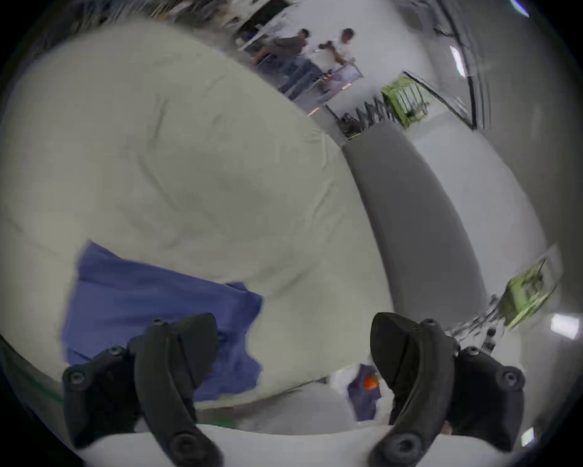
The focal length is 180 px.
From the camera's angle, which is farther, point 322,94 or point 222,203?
point 322,94

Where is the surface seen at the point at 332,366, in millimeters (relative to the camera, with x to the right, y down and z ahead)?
(105, 338, 363)

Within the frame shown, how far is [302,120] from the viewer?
974 millimetres

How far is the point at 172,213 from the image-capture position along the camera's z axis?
25.9 cm

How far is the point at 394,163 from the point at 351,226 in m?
0.632

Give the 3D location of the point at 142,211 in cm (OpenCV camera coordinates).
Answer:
(-24.2, -3.5, 21.9)

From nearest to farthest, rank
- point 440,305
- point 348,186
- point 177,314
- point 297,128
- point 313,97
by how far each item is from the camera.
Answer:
1. point 177,314
2. point 440,305
3. point 297,128
4. point 348,186
5. point 313,97

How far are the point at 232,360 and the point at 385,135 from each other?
4.913 ft

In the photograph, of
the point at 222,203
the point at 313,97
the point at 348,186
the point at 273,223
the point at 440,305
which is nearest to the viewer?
the point at 222,203

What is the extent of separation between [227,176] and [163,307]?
1.002ft

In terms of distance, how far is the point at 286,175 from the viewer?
56.1 centimetres

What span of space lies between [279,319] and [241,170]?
0.360 metres

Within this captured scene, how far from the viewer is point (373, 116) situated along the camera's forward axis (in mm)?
5256

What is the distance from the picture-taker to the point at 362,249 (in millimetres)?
769

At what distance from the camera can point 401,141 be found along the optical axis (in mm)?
973

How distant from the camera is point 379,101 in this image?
478.4cm

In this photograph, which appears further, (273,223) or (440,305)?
(440,305)

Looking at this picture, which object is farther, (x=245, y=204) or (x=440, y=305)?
(x=440, y=305)

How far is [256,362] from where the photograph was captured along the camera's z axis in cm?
24.1

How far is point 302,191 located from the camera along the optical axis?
0.593 metres

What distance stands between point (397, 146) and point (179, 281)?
136.5cm

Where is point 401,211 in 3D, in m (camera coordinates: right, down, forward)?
(0.630, -0.127, 0.889)

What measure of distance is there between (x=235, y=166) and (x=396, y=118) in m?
7.575
